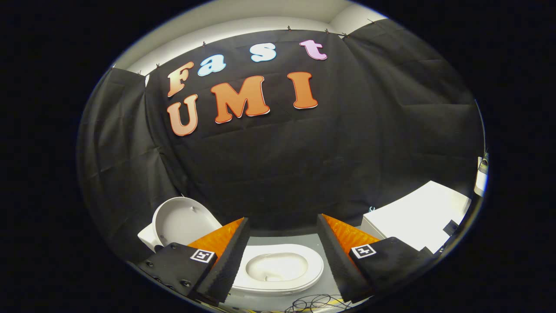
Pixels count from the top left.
**nearer the camera? the toilet lid near 182,221 or the grey floor near 282,239**
The toilet lid is the nearer one.

**Can you tell how far point 241,159 is from the camera? (Unit: centimetres) No need to be exact.**
I'd say 97 centimeters.

**The black cloth wall near 330,156 from point 393,130, distance? (Unit: centimetres) No need to be exact.**
Approximately 65 centimeters.

**Find the depth of point 354,101. (Unit: centimetres) No need to be exact.**
Depth: 95 centimeters.

**What depth does the camera see the black cloth wall near 330,156 at? (Unit: centimetres) No need to be exact.**
Approximately 100 centimeters.

**What's the straight distance from the grey floor near 282,239 over to the toilet lid near 182,221? (Unit: centimetres) No need to be exact.**
Best guess: 82 centimeters.

